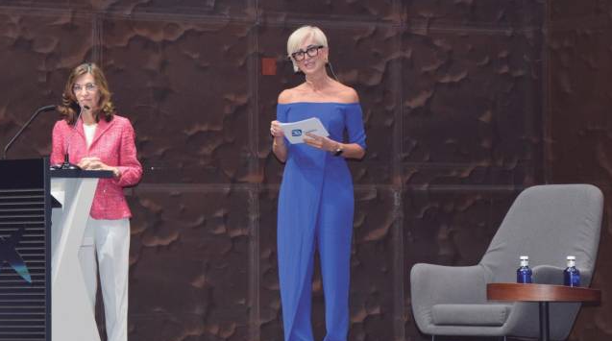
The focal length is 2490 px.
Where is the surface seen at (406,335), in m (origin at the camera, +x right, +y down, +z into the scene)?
(0.68, 1.11, 16.70)

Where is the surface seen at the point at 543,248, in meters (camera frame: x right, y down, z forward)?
(1.14, 0.37, 11.94)

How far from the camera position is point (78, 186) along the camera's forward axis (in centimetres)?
1235

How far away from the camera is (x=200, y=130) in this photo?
15.7m

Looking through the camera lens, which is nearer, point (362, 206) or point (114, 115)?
point (114, 115)

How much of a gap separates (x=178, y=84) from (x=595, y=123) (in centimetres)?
294

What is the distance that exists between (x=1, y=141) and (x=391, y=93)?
316cm

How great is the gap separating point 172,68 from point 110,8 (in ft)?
1.96

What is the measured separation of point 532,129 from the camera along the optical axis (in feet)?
57.3

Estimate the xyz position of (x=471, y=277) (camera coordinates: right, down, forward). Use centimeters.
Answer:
(80, 51, 1201)

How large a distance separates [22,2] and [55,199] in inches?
114

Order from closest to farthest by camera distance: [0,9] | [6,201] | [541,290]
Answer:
[541,290]
[6,201]
[0,9]

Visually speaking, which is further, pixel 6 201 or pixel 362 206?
pixel 362 206

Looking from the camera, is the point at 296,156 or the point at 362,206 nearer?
the point at 296,156

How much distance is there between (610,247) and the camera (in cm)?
1647

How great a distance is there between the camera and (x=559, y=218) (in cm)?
1186

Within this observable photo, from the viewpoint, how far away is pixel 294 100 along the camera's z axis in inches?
515

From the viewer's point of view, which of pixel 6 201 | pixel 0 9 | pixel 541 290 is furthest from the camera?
pixel 0 9

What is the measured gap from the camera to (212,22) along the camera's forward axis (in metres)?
15.8

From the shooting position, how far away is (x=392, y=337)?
16.7 m

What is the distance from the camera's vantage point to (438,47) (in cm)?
1701

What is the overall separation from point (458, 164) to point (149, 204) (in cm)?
259

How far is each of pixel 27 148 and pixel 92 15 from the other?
95 centimetres
